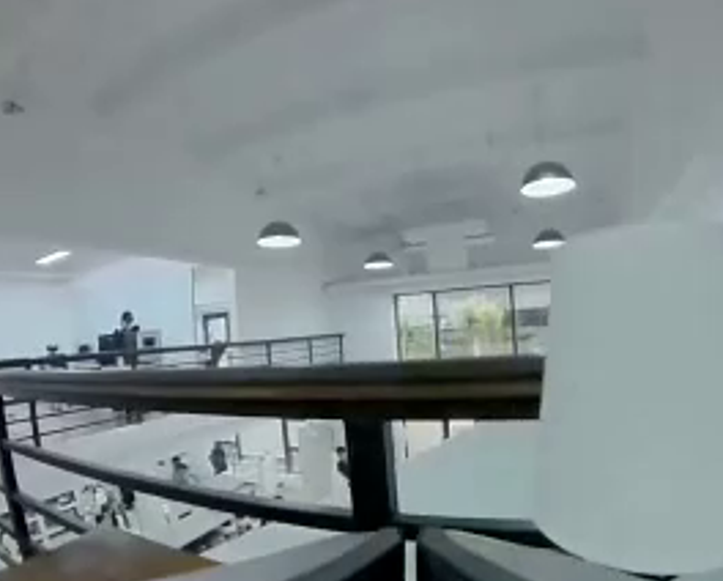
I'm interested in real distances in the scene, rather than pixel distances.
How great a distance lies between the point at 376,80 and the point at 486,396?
13.627ft

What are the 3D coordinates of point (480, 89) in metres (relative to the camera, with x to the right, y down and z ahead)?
(1.167, -2.102, 3.966)

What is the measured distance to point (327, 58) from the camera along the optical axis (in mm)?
3637

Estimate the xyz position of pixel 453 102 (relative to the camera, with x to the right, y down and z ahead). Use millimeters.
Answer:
(939, -2045, 4234)

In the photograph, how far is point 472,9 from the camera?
115.40 inches

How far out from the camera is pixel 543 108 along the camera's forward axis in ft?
13.56

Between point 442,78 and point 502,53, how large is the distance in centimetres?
64.9

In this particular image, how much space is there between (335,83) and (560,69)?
2.20 metres

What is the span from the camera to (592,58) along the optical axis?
326.0 centimetres

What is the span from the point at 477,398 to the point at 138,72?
14.616ft

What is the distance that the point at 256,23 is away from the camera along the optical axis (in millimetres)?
3141

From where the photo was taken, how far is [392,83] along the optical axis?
3.98 meters

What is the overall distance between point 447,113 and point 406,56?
41.73 inches

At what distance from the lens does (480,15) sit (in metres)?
2.98

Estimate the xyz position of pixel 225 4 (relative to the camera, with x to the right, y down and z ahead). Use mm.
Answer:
(-1096, -2207, 2903)

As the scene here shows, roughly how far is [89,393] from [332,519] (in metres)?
0.62

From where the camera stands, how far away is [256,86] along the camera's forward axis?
4.00 metres

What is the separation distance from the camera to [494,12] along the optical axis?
2934 mm
